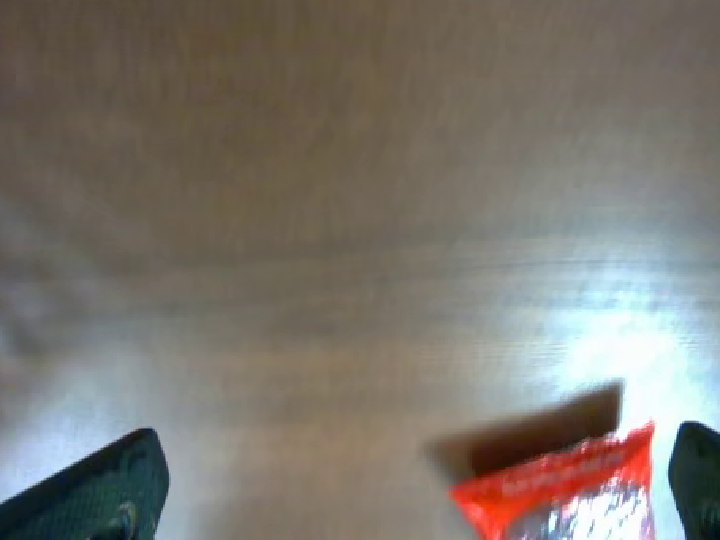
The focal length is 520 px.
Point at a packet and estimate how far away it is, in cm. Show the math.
Location: (564, 505)
Edge pixels: (451, 494), (649, 489)
Apparent size = √((649 - 451)² + (494 - 489)²) = 198 px
Actual size ≈ 10.4 cm
Depth = focal length · actual size / apparent size = 520 · 10.4 / 198 = 27.3 cm
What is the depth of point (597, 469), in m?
0.265
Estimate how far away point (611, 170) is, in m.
0.222
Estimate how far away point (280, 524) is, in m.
0.285
